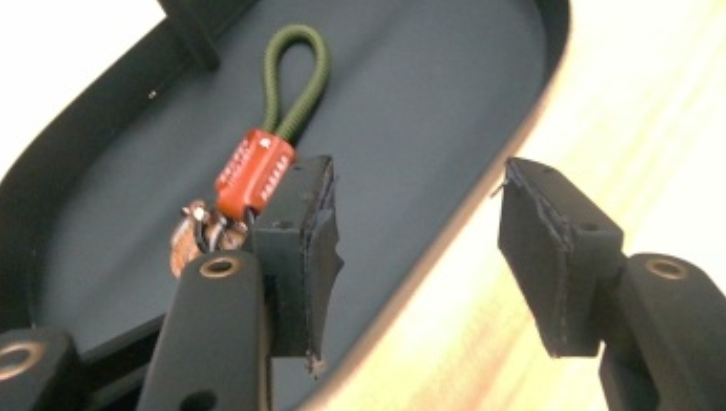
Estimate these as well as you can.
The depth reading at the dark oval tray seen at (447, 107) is 8.9 inches.
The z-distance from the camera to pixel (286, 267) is 3.1 inches.
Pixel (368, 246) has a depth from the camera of 8.2 inches.
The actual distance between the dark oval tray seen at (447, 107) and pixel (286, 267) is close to 6.6 inches.
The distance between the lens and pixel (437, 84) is 9.0 inches.
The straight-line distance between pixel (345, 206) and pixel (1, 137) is 6.7 inches.
